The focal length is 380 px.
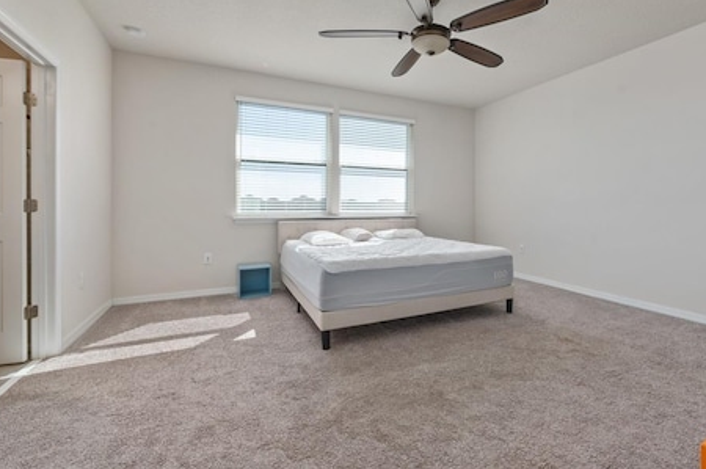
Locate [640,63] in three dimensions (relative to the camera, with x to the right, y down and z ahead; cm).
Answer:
(281, -166, 318)

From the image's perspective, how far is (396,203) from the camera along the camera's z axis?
539 cm

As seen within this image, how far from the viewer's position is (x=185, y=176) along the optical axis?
443cm

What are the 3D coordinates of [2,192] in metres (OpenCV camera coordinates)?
(-2.17, -0.30, 2.78)

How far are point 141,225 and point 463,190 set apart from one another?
13.6 ft

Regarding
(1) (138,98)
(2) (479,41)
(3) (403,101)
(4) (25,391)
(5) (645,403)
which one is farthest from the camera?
(3) (403,101)

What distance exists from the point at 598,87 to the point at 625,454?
3.62m

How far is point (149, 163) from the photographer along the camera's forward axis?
170 inches

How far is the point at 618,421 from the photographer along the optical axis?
1703 mm

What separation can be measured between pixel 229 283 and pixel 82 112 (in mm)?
2165

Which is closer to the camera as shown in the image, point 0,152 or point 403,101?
point 0,152

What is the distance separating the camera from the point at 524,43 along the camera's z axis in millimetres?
3243

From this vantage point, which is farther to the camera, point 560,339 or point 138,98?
point 138,98

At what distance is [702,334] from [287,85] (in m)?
4.79

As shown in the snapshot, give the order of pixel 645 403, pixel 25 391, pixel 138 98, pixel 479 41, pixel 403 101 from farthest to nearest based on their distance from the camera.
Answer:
1. pixel 403 101
2. pixel 138 98
3. pixel 479 41
4. pixel 25 391
5. pixel 645 403

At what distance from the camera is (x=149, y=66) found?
4.23 m

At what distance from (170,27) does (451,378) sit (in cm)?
365

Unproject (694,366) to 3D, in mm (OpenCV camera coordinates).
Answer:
(2146, 826, 2157)

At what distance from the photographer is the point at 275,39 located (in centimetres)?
356

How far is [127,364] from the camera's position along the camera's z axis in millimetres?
2755

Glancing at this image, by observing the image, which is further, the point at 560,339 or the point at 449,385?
the point at 560,339

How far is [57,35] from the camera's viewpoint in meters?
2.81

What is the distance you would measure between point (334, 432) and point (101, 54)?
3883 millimetres
